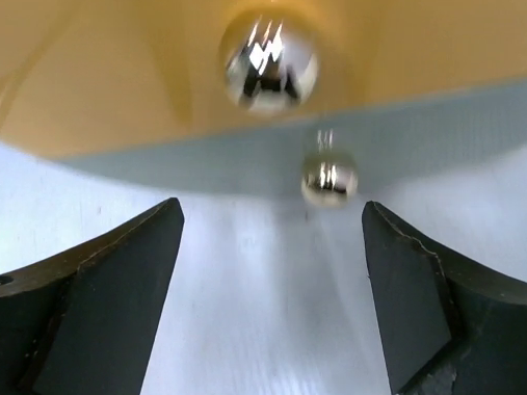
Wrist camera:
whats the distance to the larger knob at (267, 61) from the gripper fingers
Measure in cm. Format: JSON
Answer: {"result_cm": 7.0}
